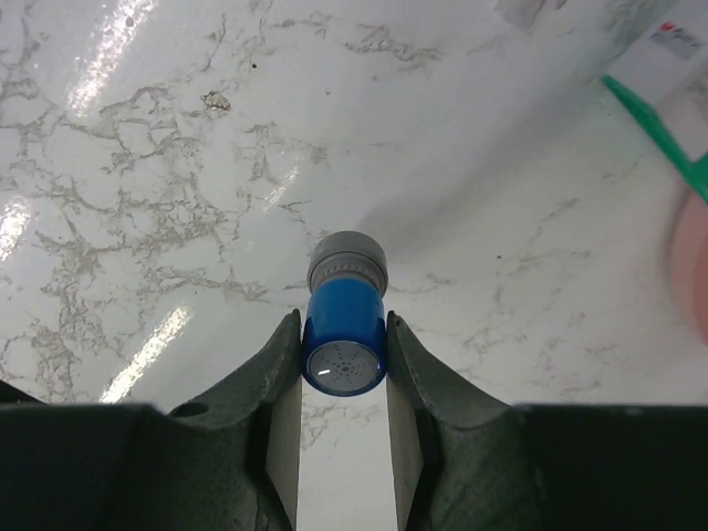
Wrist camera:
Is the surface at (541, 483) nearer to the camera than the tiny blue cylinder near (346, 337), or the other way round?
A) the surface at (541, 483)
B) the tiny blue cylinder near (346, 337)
A)
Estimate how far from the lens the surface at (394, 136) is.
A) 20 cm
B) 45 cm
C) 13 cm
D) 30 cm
A)
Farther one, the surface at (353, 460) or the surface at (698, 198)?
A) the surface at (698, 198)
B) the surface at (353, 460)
B)
